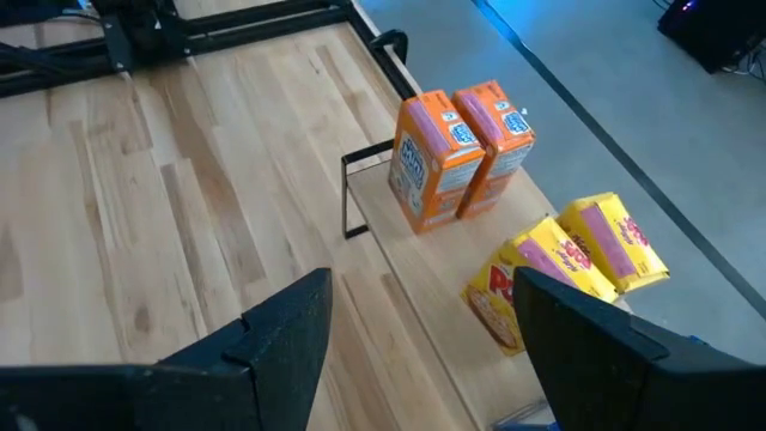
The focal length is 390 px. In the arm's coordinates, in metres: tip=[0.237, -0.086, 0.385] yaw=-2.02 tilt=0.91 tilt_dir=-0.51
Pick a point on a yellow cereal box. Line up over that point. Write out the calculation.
Yellow cereal box: pixel (596, 222)
Where the gripper would land: (371, 408)
Offset right in the image ~ 0.150 m
Offset up in the image ~ 0.102 m
Image right, in the arm's axes = (cos(yaw), sin(yaw)) = (cos(-2.02), sin(-2.02)) = (-0.434, -0.901)
Image up, in the arm's axes = (-sin(yaw), cos(yaw)) = (0.901, -0.434)
Move = offset right * image right + offset up * image up = 0.150 * (-0.434, -0.901) + 0.102 * (0.901, -0.434) = (0.027, -0.179) m
Target = tip + move = (0.237, -0.086) + (0.027, -0.179) = (0.264, -0.265) m
Distance to move = sqrt(0.027**2 + (-0.179)**2) = 0.181 m
Lined up before the move (within 0.02 m)? 0.181 >= 0.02, so no
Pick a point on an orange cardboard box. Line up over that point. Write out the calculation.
Orange cardboard box: pixel (437, 157)
Where the gripper would land: (371, 408)
Offset right in the image ~ 0.036 m
Offset up in the image ~ 0.154 m
Image right, in the arm's axes = (cos(yaw), sin(yaw)) = (cos(-2.02), sin(-2.02)) = (-0.434, -0.901)
Image up, in the arm's axes = (-sin(yaw), cos(yaw)) = (0.901, -0.434)
Move = offset right * image right + offset up * image up = 0.036 * (-0.434, -0.901) + 0.154 * (0.901, -0.434) = (0.123, -0.099) m
Target = tip + move = (0.237, -0.086) + (0.123, -0.099) = (0.360, -0.185) m
Distance to move = sqrt(0.123**2 + (-0.099)**2) = 0.158 m
Lined up before the move (within 0.02 m)? 0.158 >= 0.02, so no
